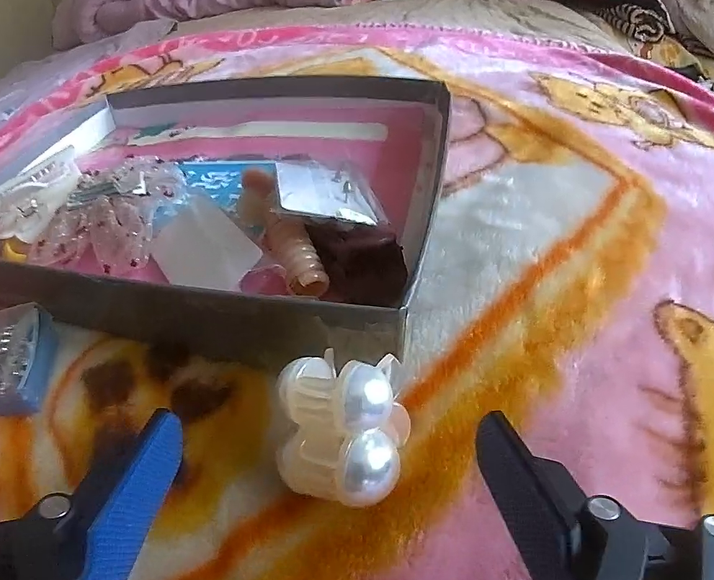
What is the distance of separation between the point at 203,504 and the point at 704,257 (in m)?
0.273

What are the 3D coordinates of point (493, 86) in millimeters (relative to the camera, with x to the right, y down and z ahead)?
(136, -198, 387)

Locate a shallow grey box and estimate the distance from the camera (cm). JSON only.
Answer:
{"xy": [204, 319], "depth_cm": 14.4}

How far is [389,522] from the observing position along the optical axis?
0.116 metres

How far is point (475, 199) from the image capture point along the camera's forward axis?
232 millimetres

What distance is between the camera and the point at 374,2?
3.336 ft

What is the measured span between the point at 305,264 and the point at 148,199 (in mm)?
103

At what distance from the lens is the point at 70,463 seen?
5.12 inches

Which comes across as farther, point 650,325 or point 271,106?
point 271,106

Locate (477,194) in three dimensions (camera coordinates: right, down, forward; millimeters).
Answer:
(67, -53, 236)

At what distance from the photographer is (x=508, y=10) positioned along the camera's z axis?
3.003 ft

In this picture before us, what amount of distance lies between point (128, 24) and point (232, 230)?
141.5 centimetres

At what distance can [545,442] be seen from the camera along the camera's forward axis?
0.126 metres

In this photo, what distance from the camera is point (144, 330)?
6.28 inches

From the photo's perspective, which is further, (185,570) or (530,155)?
(530,155)

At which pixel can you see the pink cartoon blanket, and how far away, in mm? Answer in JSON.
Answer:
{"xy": [622, 333], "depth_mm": 156}

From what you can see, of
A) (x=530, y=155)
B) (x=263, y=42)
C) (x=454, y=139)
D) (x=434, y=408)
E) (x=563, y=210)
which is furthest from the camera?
(x=263, y=42)

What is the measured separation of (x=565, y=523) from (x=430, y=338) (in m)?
0.102

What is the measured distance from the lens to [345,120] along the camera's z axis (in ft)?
1.012
